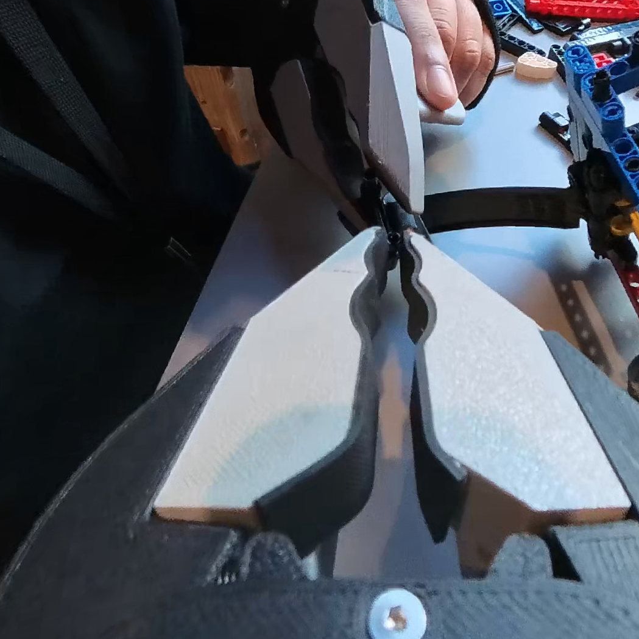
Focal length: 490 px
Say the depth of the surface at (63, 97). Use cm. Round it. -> 20 centimeters or so.
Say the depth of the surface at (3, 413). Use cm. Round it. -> 21 centimeters or so.
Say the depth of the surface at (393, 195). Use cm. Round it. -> 15 centimeters or so.
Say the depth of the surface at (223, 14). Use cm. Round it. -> 27 centimeters or so.
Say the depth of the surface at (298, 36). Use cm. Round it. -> 19 centimeters or so.
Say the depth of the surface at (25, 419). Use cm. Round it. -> 22 centimeters or so.
